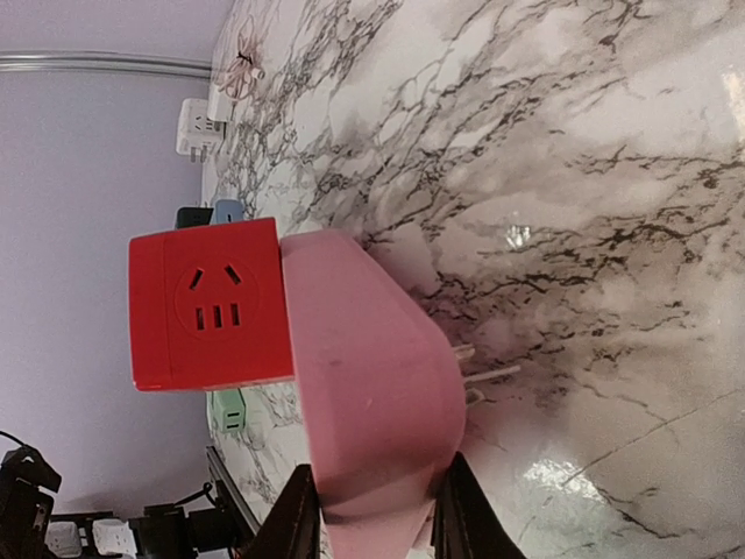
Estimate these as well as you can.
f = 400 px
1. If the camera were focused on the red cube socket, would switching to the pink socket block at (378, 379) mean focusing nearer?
Yes.
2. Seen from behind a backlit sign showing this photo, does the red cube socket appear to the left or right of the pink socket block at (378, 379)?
Right.
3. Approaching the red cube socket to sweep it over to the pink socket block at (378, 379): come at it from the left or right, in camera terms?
Left.
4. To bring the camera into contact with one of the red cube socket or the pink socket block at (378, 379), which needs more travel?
The red cube socket.
